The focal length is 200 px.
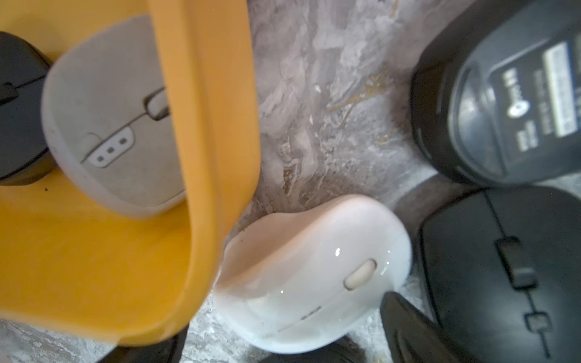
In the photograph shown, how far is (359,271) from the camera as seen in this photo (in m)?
0.091

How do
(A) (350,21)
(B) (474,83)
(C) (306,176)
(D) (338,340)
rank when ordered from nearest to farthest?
(B) (474,83) < (A) (350,21) < (C) (306,176) < (D) (338,340)

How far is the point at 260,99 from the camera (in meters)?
0.093

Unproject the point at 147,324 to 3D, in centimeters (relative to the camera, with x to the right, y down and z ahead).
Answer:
(-4.1, 3.9, 6.0)

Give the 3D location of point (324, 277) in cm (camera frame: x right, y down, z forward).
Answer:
(1.8, 3.8, 9.1)

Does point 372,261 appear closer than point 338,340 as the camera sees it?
Yes

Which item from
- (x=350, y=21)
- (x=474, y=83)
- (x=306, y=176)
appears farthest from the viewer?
(x=306, y=176)

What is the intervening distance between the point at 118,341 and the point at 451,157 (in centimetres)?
11.8

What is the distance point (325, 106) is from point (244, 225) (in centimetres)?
7.3

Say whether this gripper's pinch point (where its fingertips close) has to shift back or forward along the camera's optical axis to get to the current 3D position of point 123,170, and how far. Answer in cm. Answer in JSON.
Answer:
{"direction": "back", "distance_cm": 1.8}

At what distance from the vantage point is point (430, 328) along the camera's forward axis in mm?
69

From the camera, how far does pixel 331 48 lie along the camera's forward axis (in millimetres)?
81

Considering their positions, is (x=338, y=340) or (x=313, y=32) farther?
(x=338, y=340)

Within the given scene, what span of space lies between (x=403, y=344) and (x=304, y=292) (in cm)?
4.4

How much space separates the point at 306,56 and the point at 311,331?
117 mm

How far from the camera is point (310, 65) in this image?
8.5 cm

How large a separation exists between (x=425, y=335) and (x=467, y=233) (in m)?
0.039

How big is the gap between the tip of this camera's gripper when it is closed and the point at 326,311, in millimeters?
20

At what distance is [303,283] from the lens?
0.092 m

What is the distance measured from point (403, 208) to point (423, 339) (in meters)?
0.047

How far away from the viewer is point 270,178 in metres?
0.105

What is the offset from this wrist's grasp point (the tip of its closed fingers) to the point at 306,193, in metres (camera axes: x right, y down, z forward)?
(0.011, -0.047, 0.008)

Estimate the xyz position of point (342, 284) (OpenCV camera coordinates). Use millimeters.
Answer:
(26, 42, 92)

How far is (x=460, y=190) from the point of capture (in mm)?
88

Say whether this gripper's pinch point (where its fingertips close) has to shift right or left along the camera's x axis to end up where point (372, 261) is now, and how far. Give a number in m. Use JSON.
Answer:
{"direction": "right", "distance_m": 0.038}

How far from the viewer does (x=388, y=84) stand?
8.1 cm
